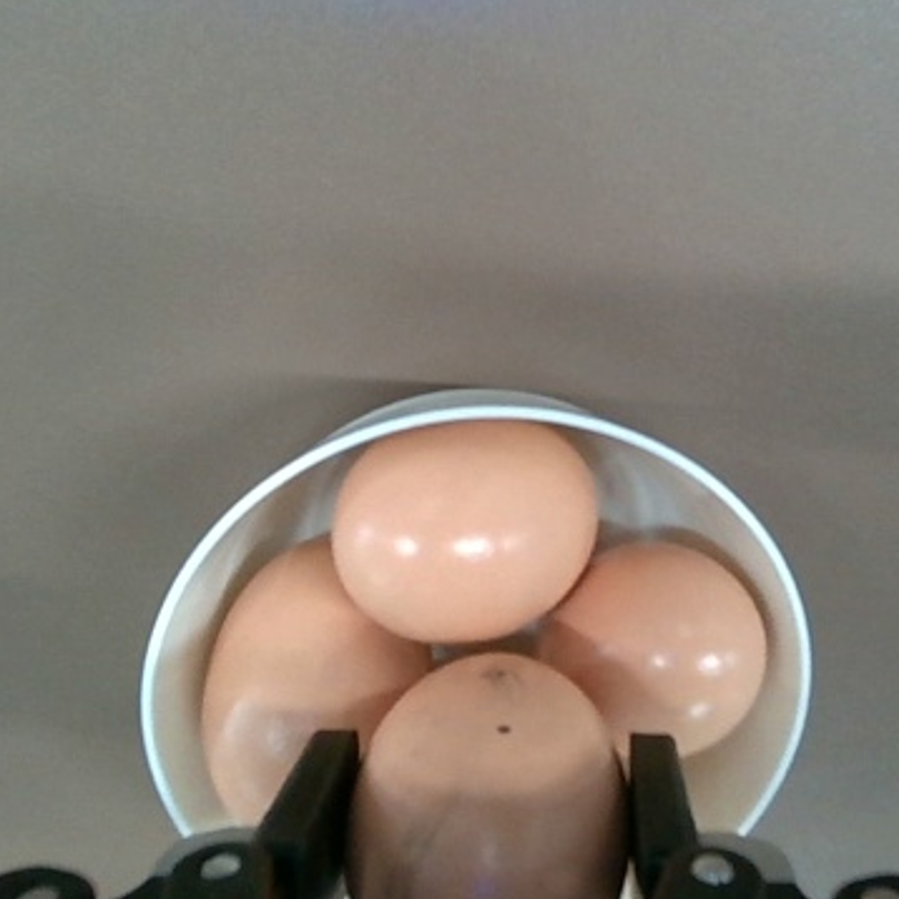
> Compared with the white bowl seen at x=659, y=490, which side is the top egg on in the image, left or right?
a. right
b. left
b.
> Is the top egg less broad than 1.2 inches?
a. No
b. Yes
a.
